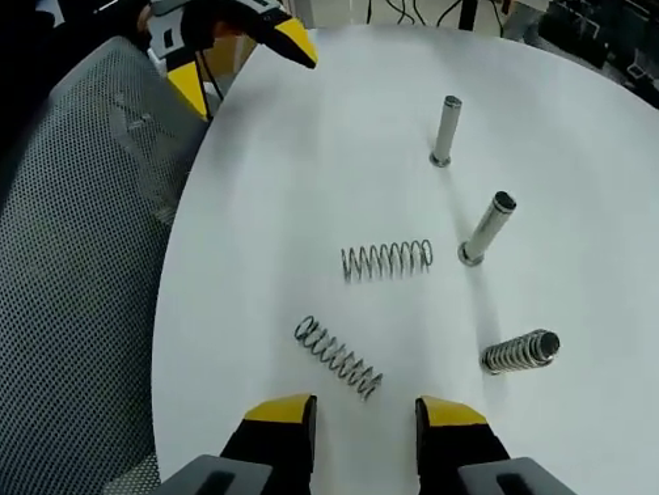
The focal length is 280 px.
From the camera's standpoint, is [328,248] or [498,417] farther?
[328,248]

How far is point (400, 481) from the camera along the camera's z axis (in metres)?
0.103

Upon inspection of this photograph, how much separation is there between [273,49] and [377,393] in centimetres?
25.2

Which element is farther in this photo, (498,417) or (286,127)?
(286,127)

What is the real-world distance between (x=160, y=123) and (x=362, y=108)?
0.672ft

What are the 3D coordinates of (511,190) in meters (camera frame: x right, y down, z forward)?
(0.138, -0.048, 0.178)

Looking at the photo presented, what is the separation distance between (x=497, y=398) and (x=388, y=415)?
63 mm

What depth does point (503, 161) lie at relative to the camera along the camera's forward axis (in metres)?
0.193

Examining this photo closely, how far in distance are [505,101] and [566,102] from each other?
0.455ft

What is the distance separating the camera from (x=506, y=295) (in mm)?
142

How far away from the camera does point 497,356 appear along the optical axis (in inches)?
4.49

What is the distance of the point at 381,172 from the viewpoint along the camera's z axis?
0.198 m

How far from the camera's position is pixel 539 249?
153 millimetres

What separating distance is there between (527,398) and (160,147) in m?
0.360

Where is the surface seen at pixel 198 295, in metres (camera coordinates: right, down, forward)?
(-0.089, 0.030, 0.171)

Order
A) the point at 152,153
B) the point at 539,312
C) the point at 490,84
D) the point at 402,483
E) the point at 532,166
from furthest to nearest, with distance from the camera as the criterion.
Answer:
the point at 490,84 → the point at 152,153 → the point at 532,166 → the point at 539,312 → the point at 402,483

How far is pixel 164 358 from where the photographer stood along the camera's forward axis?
0.504ft

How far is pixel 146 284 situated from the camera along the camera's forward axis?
198 millimetres

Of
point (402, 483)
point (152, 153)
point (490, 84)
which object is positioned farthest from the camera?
point (490, 84)

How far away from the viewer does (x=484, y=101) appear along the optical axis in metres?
0.238

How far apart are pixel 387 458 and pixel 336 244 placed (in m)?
0.130

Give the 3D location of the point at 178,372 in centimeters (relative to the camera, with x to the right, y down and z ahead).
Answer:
(-10.1, 7.7, 14.8)

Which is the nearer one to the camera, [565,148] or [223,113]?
[565,148]
